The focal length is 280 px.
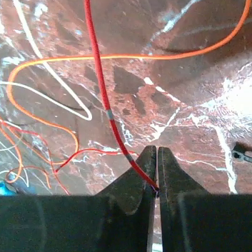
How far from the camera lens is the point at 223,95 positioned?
15.6 centimetres

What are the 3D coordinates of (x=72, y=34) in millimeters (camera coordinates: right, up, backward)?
(-37, 64, -198)

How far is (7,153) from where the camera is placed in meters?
0.505

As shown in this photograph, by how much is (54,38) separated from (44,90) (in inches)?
2.93

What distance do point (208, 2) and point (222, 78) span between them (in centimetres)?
4.2

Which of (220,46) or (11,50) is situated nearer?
(220,46)

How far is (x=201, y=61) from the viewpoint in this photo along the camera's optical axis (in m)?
0.150

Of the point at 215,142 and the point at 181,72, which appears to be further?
the point at 215,142

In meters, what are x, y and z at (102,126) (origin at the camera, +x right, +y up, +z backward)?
(-0.021, -0.001, -0.260)

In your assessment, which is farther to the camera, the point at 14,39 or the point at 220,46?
the point at 14,39

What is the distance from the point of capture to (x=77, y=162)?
0.355 m

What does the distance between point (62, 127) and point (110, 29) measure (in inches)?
6.33

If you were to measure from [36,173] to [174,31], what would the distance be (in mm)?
403

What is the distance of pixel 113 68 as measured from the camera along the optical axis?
0.197 meters

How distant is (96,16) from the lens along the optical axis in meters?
0.173

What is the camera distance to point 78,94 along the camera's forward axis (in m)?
0.247

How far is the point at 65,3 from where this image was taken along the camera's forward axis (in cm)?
18.2
